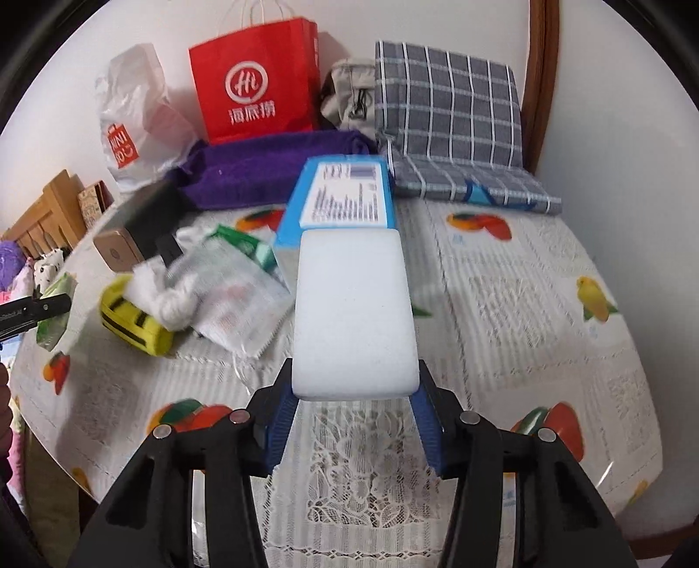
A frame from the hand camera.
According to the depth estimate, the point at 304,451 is 5.6 in from the camera.
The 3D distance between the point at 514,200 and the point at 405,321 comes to 11.9 in.
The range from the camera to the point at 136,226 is 9.0 in.
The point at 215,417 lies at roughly 6.0 in from the camera.
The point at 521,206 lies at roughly 12.1 in from the camera.
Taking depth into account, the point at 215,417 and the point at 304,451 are 2.6 in apart.
